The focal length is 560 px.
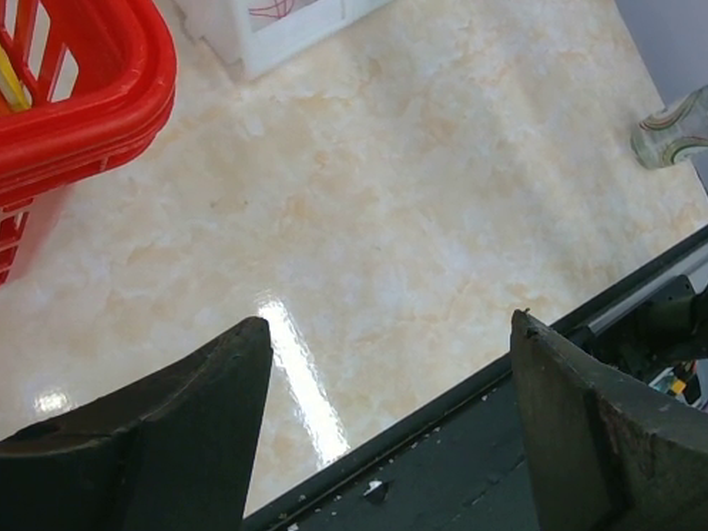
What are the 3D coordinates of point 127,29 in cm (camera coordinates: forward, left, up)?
(13.7, 5.5, 5.8)

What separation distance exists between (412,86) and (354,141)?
9.3 cm

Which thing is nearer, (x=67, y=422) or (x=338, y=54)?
(x=67, y=422)

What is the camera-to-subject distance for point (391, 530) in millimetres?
385

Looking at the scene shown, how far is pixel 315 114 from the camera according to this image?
0.447m

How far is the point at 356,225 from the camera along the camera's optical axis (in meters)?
0.439

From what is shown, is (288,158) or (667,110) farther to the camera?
(667,110)

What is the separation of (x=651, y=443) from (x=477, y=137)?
0.486 m

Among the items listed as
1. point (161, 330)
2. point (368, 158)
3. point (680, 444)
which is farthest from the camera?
point (368, 158)

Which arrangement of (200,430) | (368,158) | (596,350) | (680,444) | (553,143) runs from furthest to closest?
(553,143) > (596,350) > (368,158) > (200,430) > (680,444)

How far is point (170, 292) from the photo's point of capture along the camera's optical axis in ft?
1.191

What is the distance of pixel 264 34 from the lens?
0.406m

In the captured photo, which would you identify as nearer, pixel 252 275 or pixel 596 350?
pixel 252 275

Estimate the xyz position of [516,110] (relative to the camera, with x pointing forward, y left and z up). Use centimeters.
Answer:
(55.9, -16.7, 15.9)

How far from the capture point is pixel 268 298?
39.2 centimetres

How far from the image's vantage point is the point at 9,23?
0.636 feet

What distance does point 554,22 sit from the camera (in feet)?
2.068

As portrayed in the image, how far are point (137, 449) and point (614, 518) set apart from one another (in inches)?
2.66

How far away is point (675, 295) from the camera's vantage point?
58.9cm

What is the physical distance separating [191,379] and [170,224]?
11.51 inches

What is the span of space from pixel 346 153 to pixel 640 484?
15.85 inches

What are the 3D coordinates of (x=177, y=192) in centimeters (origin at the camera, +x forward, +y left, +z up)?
(38.1, 11.9, 4.9)

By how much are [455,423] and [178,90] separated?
0.323 metres
